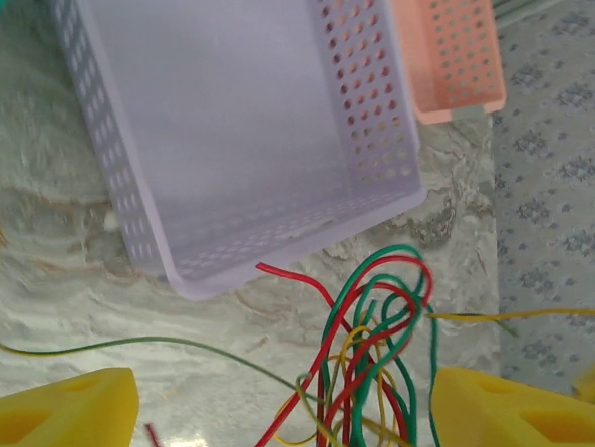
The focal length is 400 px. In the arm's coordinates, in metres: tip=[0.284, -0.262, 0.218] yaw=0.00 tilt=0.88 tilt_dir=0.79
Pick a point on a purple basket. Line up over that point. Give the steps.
Purple basket: at (255, 141)
Spot straight below the gripper: (80, 330)
Error right in the picture ≈ 0.126 m
Error up in the picture ≈ 0.151 m
Picture right, in the arm's axes = (cos(yaw), sin(yaw)) = (cos(0.00), sin(0.00)) = (1.000, 0.000)
Picture up, in the arm's axes = (-sin(yaw), cos(yaw)) = (0.000, 1.000)
Move = error right * picture right + error up * picture up = 0.126 * (1.000, 0.000) + 0.151 * (0.000, 1.000) = (0.126, 0.151) m
New position = tip + move = (0.284, -0.262) + (0.126, 0.151) = (0.410, -0.111) m
Distance to move = sqrt(0.126^2 + 0.151^2) = 0.197 m
Lined up to begin with (within 0.02 m)? 0.197 >= 0.02, so no
